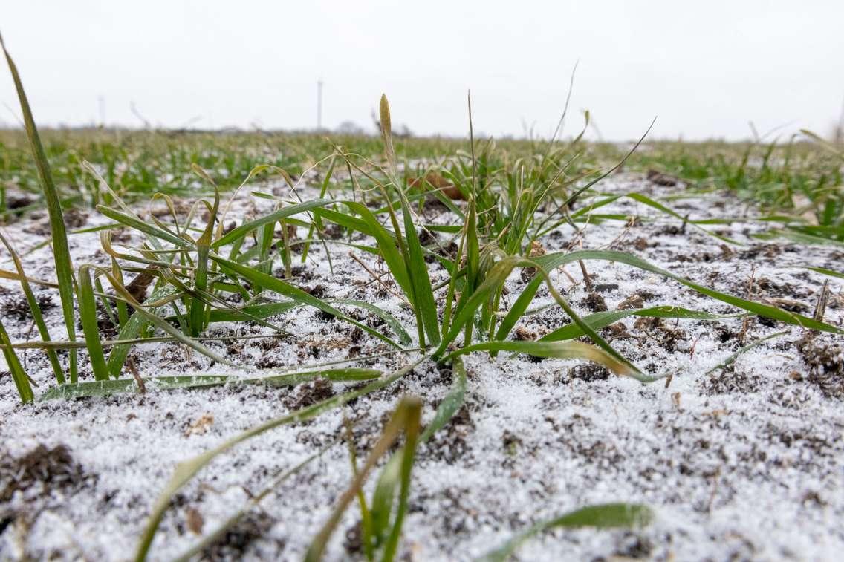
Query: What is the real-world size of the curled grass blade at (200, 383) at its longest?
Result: 105 millimetres.
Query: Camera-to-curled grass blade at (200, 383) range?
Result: 209 millimetres.
